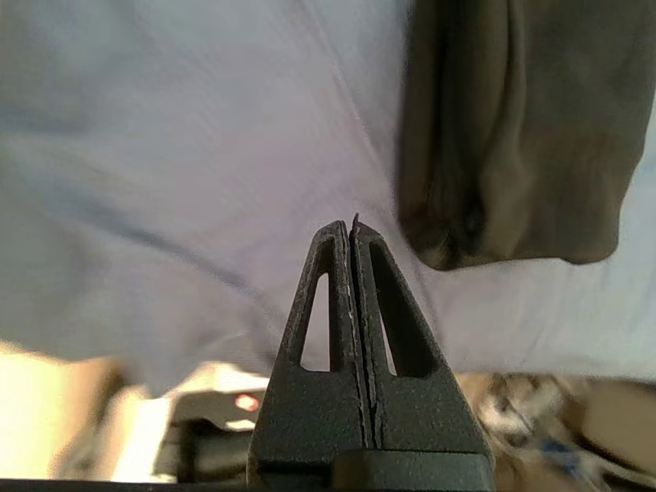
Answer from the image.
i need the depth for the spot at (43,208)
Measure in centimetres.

Roughly 32.4 cm.

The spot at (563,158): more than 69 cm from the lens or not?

no

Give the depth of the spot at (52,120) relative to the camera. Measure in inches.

I'd estimate 12.8 in.

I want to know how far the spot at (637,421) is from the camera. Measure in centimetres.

Approximately 117.0 cm.

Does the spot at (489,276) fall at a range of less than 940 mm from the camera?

yes

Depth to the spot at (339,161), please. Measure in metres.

Maybe 0.418 m.

